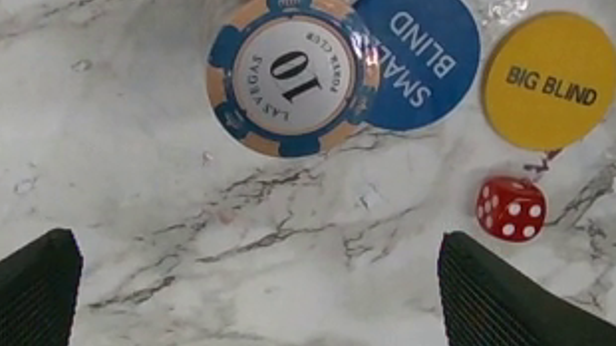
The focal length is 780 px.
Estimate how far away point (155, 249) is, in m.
0.262
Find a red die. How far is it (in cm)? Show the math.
Position in the image: (511, 207)
Opposite edges: (475, 208), (547, 208)
Size in pixels = 547 - 475 = 72 px
Real size ≈ 2.4 cm
Distance from the camera = focal length · real size / size in pixels = 780 · 2.4 / 72 = 26.0 cm
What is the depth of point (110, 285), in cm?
26.4
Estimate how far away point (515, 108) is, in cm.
26.2
